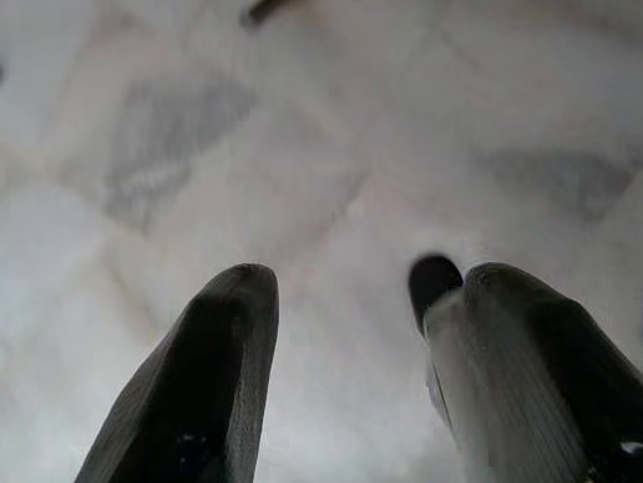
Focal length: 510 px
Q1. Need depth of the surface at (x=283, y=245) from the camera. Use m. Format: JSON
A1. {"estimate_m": 0.692}

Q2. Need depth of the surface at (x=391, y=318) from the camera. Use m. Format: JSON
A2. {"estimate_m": 0.672}

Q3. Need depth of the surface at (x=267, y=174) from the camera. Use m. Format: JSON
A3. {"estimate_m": 0.699}

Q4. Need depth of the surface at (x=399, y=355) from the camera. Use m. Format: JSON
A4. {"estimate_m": 0.670}

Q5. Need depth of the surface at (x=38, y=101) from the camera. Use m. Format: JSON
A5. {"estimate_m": 0.799}

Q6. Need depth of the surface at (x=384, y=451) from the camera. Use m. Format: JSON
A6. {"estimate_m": 0.668}

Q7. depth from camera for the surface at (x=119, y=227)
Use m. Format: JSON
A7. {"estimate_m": 0.723}

